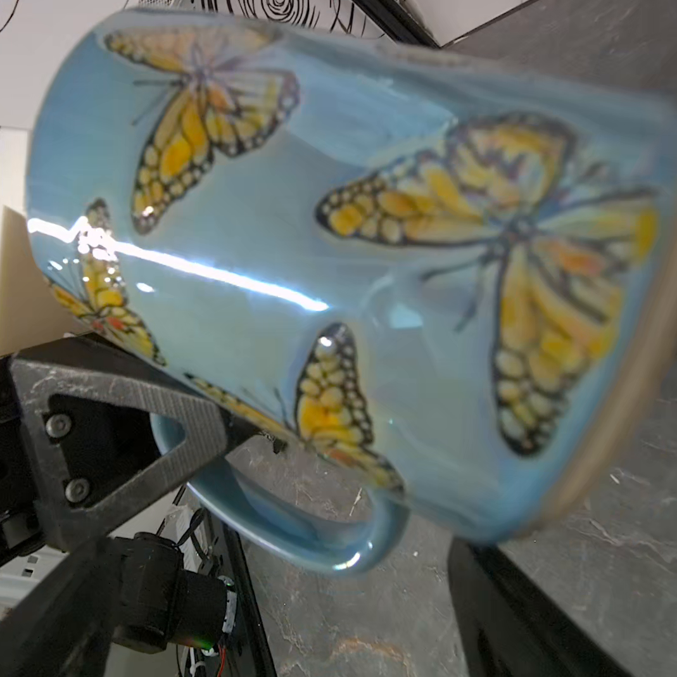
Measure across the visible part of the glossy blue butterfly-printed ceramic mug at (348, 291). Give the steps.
Real size ≈ 12.3 cm
Opposite edges: (297, 563), (396, 46)
Apparent size = √((396 - 297)² + (563 - 46)²) = 526 px
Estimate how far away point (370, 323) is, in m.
0.064
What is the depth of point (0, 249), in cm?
14.7
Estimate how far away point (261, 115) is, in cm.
7.3
